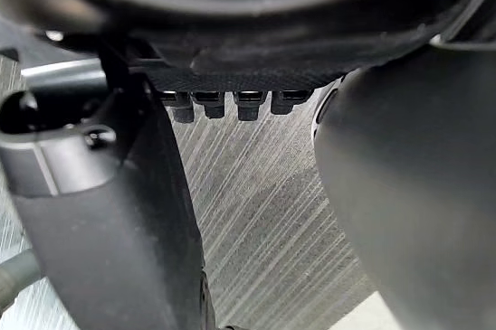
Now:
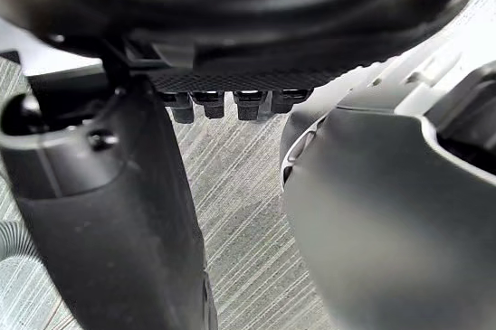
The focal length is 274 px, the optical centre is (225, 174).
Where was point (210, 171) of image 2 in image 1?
[221, 161]
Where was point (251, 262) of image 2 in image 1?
[274, 243]
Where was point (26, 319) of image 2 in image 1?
hidden
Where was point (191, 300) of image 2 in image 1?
on the gripper
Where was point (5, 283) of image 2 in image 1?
hidden
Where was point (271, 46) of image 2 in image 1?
on the gripper
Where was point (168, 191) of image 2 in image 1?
on the gripper
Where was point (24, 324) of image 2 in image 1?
hidden
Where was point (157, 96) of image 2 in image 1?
on the gripper
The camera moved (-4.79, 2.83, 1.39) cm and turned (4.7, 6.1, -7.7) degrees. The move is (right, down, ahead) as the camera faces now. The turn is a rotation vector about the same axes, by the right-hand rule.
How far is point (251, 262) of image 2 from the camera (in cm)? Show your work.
Same point in image 1: (274, 243)
Lens distortion: small
With the camera's turn undone = (274, 243) rotated by (-4.7, -6.1, 7.7) degrees = (234, 271)
Parallax in x = 234 - 251 = -17 px
Pixels from centre = 234 - 225 = 9 px
Depth = (focal length * move right - pixels from centre * move ahead) / parallax = (274 * (-4.79) - 9 * 1.39) / (-17) = (-1312.46 - 12.51) / (-17) = -1324.97 / (-17) = 77.9 cm
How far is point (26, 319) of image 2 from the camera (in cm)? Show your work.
Same point in image 1: hidden, so can't triangulate
Depth by eye ~ 99.5 cm
